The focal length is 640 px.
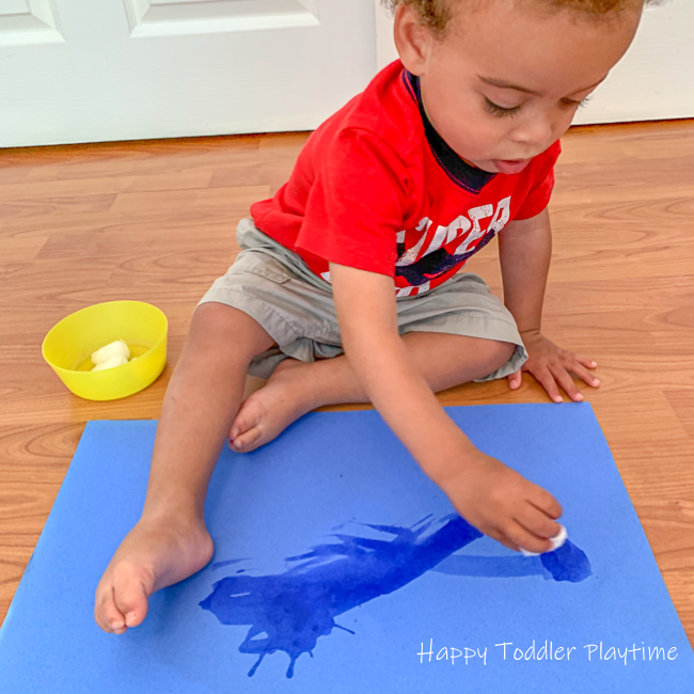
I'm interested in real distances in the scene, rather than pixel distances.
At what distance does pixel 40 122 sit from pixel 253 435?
1.02 meters

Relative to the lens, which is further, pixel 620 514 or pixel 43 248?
pixel 43 248

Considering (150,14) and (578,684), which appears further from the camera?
(150,14)

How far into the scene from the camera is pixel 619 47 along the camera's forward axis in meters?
0.39

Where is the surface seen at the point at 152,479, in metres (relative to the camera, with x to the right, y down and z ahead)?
(-0.17, 0.12, 0.56)

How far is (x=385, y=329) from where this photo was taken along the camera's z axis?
502mm

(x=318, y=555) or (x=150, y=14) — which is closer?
(x=318, y=555)

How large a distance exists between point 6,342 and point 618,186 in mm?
990

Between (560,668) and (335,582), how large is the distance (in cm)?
18

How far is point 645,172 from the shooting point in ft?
3.72

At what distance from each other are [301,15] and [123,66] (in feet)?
1.18

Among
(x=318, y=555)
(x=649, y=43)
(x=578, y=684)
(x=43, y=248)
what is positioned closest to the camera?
(x=578, y=684)

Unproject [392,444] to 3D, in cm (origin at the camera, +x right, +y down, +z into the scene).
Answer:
(5, 10, 65)

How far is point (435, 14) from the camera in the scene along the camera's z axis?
1.38 feet

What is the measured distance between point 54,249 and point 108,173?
0.29 m

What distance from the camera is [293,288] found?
2.26ft

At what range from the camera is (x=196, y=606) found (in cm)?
52

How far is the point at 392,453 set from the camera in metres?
0.64

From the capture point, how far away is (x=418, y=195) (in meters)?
0.54

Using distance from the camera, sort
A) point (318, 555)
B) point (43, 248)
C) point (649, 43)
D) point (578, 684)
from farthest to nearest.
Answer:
1. point (649, 43)
2. point (43, 248)
3. point (318, 555)
4. point (578, 684)

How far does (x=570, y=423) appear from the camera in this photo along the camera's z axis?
2.18 feet

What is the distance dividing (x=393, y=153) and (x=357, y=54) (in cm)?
82

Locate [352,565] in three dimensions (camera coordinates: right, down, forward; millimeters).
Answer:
(5, 187, 543)
